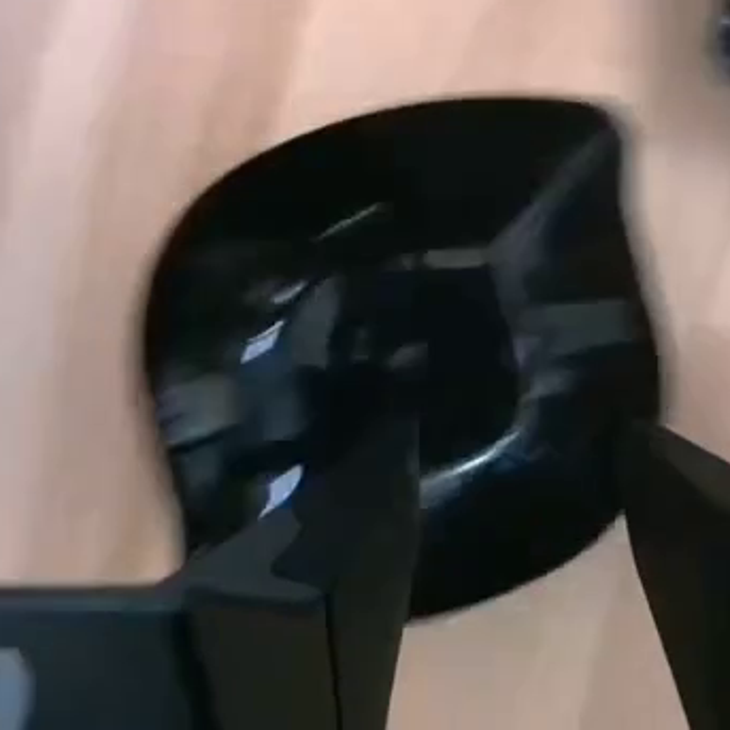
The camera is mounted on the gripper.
From the tips of the fingers, how far is it to the rounded black mini plate near column 388, row 347? Roughly is fine. Reply in plain English.
Straight-line range from the fingertips to the rounded black mini plate near column 388, row 347: 39 millimeters.
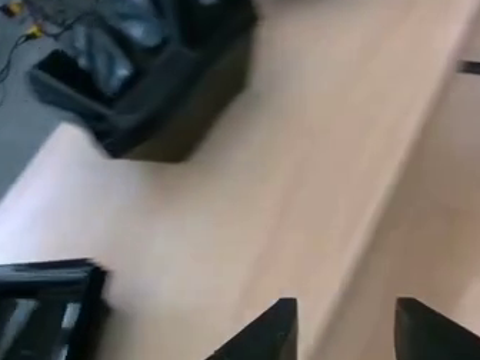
From the tips of the fingers, how far is it to the square plate near column 20, row 329? Roughly is fine. Reply in plain English.
Straight-line range from the fingertips to the square plate near column 20, row 329: 137 millimeters.
